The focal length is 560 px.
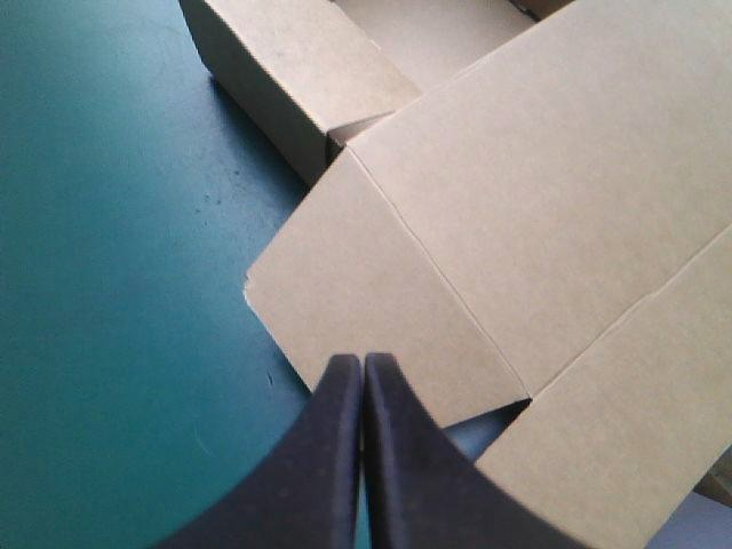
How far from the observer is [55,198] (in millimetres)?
418

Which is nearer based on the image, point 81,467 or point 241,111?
point 81,467

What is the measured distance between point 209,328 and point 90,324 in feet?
0.257

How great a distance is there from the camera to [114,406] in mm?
354

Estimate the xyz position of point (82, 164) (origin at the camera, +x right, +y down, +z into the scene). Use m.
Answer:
(-0.210, -0.062, 0.431)

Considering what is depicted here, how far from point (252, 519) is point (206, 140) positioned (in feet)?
1.343

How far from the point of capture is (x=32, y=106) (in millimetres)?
453

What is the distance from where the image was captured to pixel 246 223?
41.0 cm

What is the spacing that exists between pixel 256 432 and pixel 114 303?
132mm

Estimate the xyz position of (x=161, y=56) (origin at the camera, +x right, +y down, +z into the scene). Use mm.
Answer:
(-167, -159, 476)

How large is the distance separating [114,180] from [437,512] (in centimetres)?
41.6

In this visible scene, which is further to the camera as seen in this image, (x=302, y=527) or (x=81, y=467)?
(x=81, y=467)

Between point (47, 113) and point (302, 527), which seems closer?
point (302, 527)

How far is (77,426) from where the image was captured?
34.9 cm

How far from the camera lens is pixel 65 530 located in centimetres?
32.4

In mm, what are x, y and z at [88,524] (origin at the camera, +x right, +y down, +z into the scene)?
(-155, 159, 326)

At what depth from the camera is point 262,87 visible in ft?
1.210

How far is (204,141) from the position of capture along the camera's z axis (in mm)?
441

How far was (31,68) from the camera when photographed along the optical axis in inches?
18.53

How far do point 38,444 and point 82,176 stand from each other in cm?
19.0

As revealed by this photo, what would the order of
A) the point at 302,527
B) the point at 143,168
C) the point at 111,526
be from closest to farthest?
1. the point at 302,527
2. the point at 111,526
3. the point at 143,168

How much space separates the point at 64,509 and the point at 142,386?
3.06 inches

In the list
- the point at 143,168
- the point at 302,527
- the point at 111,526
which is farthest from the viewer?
the point at 143,168
